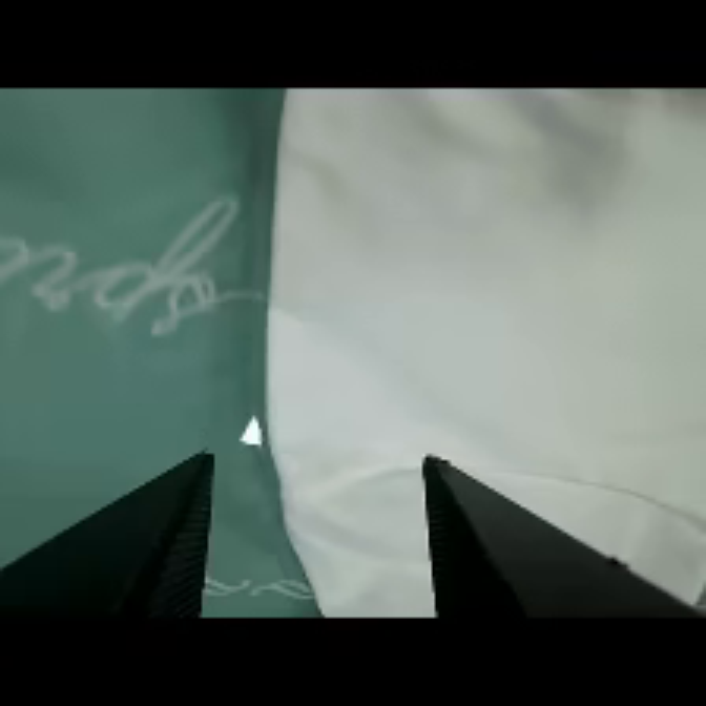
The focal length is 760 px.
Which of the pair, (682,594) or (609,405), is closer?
(609,405)

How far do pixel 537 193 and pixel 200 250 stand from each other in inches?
4.10

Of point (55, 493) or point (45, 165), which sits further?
point (55, 493)

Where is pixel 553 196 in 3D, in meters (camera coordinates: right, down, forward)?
(0.069, -0.052, 0.233)

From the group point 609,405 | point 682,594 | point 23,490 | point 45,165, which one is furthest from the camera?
point 682,594

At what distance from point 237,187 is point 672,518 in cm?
26.4

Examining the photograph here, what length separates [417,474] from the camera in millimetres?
280

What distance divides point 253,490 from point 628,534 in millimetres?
188

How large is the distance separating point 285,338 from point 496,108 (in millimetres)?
89

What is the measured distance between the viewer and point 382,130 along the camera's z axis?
0.20 m

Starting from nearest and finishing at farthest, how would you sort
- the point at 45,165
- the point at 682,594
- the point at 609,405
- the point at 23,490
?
the point at 45,165 → the point at 23,490 → the point at 609,405 → the point at 682,594

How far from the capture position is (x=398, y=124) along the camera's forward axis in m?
0.20

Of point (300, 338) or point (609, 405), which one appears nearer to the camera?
point (300, 338)

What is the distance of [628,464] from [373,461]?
0.12m

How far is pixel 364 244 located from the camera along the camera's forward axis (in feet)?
0.72

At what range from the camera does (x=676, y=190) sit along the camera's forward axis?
0.25 m

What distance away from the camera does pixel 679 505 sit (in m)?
0.34

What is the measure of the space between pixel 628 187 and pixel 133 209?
0.15 metres

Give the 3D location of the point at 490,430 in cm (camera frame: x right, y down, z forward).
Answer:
(5.9, 2.4, 27.9)

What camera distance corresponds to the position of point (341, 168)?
207 mm

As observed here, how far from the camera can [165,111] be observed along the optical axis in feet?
0.59

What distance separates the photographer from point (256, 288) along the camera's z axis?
0.21m

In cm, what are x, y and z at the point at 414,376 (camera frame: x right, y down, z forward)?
(2.9, 0.4, 25.4)
